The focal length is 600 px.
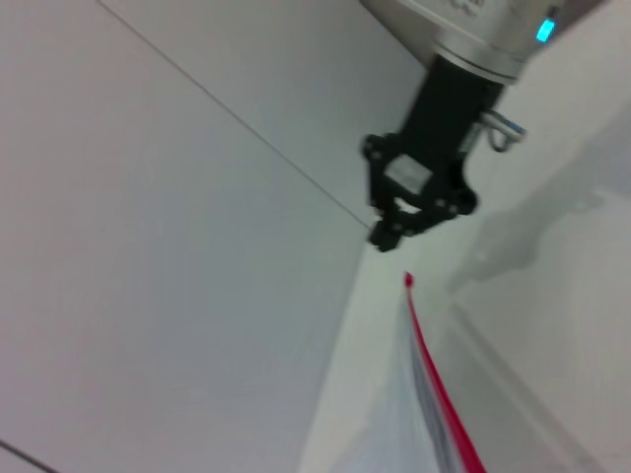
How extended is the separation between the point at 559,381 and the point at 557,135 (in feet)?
0.786

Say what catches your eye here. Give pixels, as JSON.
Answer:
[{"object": "zipper", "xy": [434, 379]}]

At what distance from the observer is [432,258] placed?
561 millimetres

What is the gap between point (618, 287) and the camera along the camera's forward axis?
345 mm

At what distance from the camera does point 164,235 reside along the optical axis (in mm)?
521

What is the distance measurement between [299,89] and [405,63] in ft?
0.743

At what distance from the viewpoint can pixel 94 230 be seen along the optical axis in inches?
18.97

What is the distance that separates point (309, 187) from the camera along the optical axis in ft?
2.161

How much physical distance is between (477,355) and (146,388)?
0.250 meters

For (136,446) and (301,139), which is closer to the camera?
(136,446)

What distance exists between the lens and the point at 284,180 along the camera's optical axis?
2.092 feet

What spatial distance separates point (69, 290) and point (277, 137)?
28.6 centimetres

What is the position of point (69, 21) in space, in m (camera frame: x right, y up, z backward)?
(-0.212, 0.193, -0.536)

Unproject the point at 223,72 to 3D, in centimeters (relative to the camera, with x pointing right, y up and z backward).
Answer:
(-8.9, 17.4, -62.9)

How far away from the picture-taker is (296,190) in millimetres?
643

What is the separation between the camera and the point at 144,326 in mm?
482

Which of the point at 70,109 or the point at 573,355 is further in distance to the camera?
the point at 70,109

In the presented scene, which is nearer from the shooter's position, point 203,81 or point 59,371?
point 59,371
